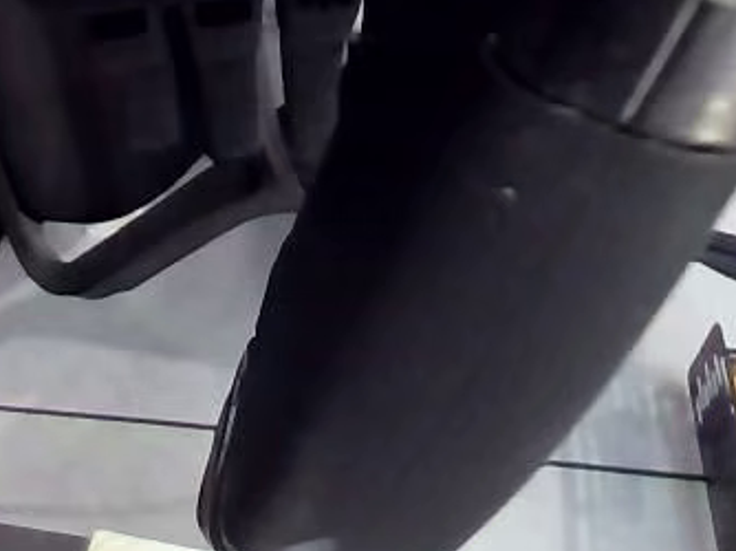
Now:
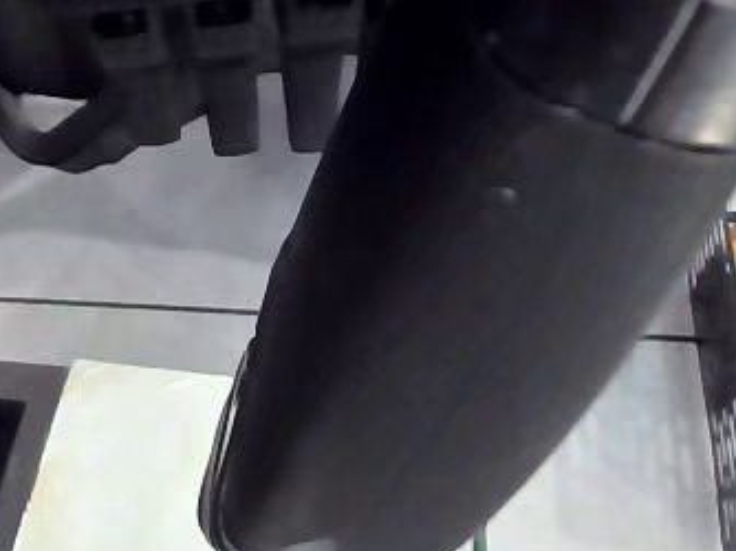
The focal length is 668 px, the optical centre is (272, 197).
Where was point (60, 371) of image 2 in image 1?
[80, 541]
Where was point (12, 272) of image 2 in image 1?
[12, 379]
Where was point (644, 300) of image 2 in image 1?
on the gripper
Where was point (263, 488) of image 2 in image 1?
on the gripper
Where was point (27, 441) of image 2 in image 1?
out of view
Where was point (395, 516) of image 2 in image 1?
on the gripper
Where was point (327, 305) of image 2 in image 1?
on the gripper
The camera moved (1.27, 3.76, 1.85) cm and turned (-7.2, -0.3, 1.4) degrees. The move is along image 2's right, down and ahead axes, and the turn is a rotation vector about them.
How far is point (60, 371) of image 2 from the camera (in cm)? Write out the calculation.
Same point in image 1: (80, 541)
Lens distortion: small
With the camera's turn undone = (80, 541) rotated by (7.2, 0.3, -1.4) degrees = (101, 445)
Parallax in y = 445 - 371 = 74 px
Pixels from centre = 445 - 197 = 248 px
Depth = (focal length · move down - pixels from centre · move ahead) / parallax = (668 · 3.76 - 248 · 1.85) / 74 = (2511.68 - 458.8) / 74 = 2052.88 / 74 = 27.7 cm
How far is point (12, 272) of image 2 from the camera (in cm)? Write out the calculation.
Same point in image 1: (12, 379)
Lens distortion: small
With the camera's turn undone = (12, 379) rotated by (7.2, 0.3, -1.4) degrees = (26, 297)
Parallax in y = 297 - 272 = 25 px
Pixels from centre = 297 - 197 = 100 px
Depth = (focal length · move down - pixels from centre · move ahead) / parallax = (668 · 3.76 - 100 · 1.85) / 25 = (2511.68 - 185) / 25 = 2326.68 / 25 = 93.1 cm
